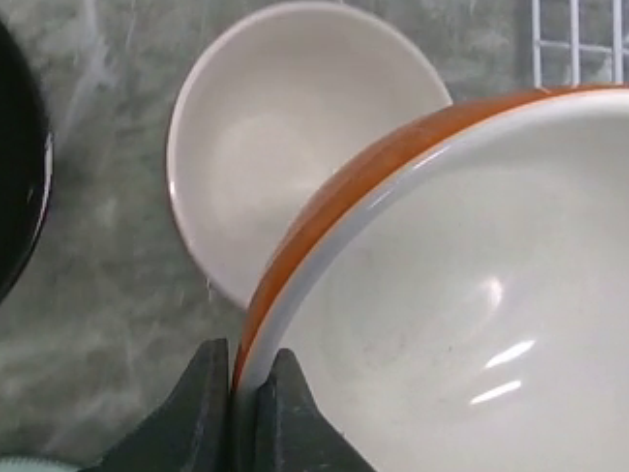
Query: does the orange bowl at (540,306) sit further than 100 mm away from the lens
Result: Yes.
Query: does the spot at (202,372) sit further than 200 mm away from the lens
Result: No.
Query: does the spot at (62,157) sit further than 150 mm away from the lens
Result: Yes.
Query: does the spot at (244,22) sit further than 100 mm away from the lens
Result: Yes.
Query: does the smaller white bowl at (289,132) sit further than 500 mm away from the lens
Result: No.
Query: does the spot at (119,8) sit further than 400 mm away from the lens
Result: No.
